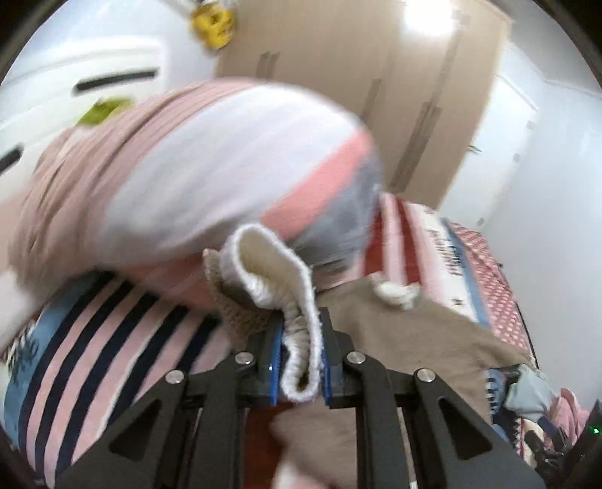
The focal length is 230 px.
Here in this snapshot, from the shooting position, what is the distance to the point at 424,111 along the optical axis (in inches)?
47.39

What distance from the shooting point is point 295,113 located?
202 millimetres

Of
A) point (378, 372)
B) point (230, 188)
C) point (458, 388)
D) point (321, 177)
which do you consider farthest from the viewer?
point (458, 388)

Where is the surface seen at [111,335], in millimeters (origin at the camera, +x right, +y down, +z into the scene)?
(-333, 144, 287)

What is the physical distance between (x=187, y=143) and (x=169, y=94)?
83 mm

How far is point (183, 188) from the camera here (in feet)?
0.517

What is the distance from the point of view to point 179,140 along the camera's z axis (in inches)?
6.14

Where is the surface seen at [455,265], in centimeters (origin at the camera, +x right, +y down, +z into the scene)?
(58.0, 4.3, 72.2)

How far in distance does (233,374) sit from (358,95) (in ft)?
5.511

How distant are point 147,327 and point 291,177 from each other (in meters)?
0.353

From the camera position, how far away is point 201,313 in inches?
15.14

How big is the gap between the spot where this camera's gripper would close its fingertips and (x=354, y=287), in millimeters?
393

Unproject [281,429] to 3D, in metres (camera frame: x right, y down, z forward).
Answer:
(-0.027, 0.252, 0.261)

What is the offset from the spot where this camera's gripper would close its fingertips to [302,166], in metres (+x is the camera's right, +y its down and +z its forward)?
(0.002, -0.111, 0.062)

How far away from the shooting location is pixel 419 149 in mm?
1394

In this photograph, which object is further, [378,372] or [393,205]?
[393,205]

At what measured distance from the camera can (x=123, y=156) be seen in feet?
0.474

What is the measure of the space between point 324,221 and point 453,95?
67.91 inches

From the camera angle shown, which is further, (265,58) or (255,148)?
(265,58)

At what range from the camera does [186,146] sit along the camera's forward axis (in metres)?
0.157

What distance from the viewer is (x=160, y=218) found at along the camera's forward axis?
15.6cm

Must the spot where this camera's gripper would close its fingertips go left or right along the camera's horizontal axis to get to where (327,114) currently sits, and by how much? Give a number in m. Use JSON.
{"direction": "right", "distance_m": 0.032}

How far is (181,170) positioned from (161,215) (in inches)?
1.52

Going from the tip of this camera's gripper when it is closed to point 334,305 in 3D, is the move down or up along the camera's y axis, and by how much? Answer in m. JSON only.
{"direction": "down", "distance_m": 0.068}

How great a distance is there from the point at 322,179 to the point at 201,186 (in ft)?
0.349

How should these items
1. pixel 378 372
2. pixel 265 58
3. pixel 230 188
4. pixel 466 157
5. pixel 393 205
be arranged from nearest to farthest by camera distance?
pixel 378 372
pixel 230 188
pixel 393 205
pixel 265 58
pixel 466 157

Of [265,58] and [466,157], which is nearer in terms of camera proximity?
[265,58]
